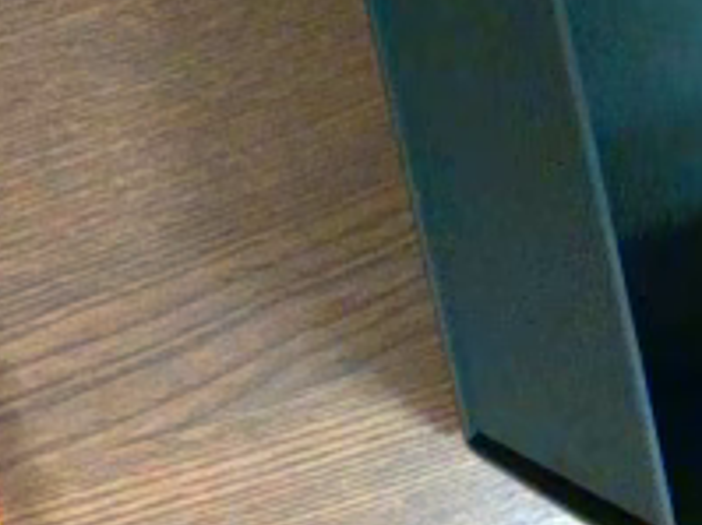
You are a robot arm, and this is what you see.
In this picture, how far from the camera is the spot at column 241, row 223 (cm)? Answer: 26.6 cm.
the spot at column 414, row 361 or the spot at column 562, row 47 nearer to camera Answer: The spot at column 562, row 47.
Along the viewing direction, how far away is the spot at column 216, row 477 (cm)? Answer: 26.9 cm.
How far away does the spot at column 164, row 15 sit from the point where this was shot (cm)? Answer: 25.7 cm.
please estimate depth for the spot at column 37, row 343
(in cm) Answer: 25.4 cm.
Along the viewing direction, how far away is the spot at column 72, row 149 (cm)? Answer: 25.3 cm.
